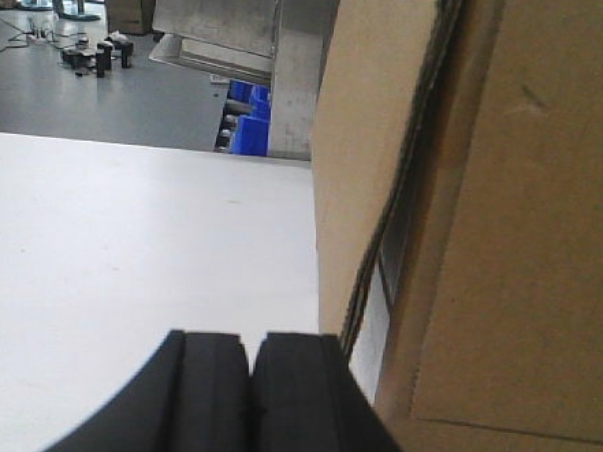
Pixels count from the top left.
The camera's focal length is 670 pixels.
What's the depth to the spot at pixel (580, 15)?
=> 15.6 centimetres
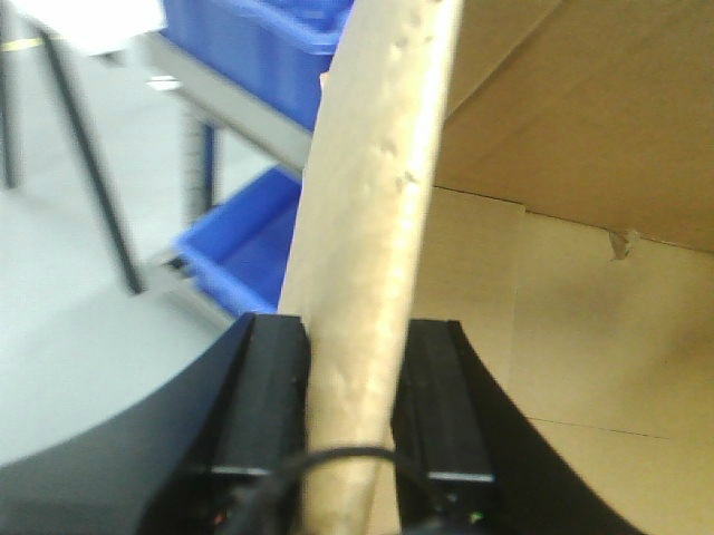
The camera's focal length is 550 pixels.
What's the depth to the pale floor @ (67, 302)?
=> 136.9 centimetres
